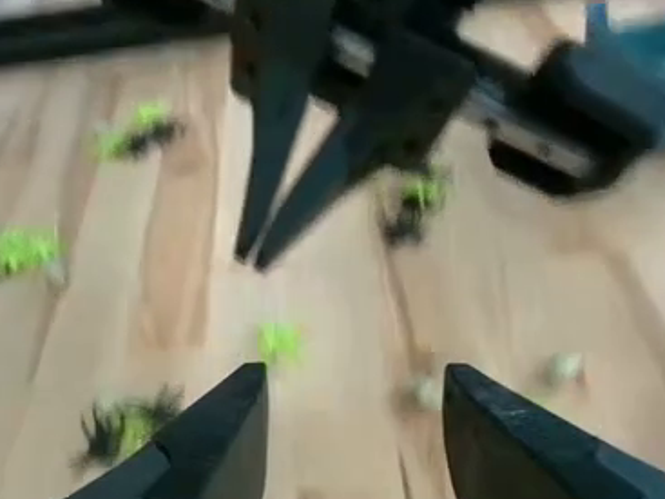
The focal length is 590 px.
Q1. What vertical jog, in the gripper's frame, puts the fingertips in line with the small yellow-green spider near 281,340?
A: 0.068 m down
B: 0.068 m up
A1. A

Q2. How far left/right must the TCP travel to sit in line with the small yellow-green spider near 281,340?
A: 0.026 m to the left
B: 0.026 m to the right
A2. A

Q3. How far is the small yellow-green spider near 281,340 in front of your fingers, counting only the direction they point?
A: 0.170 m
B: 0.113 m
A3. A

